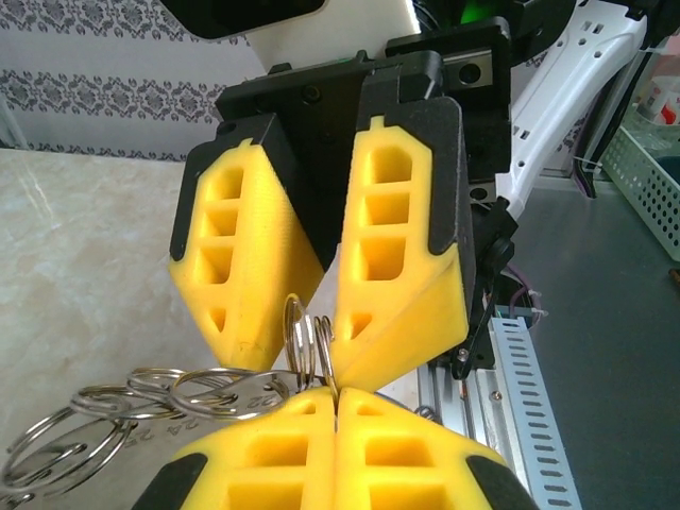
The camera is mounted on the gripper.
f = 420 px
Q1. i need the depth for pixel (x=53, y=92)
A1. 71.3 cm

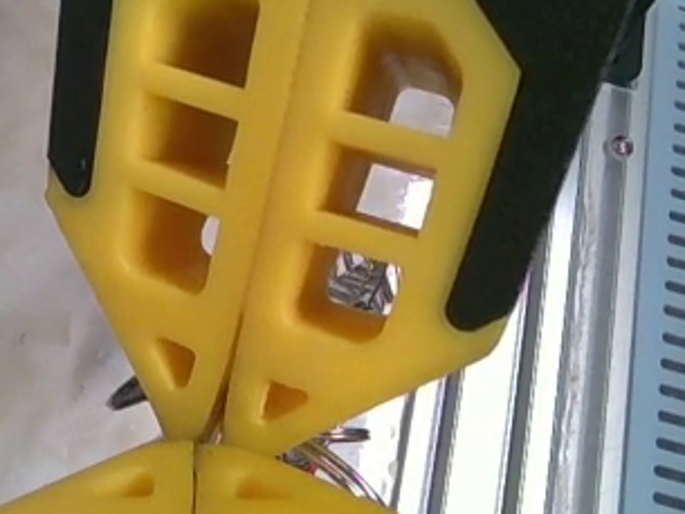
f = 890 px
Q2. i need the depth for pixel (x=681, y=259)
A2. 41.6 cm

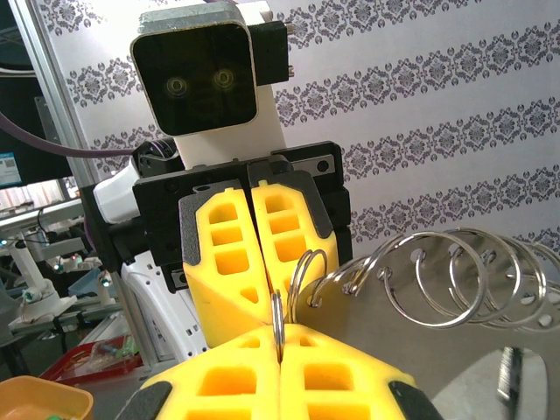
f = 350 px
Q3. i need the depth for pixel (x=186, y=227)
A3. 12.4 cm

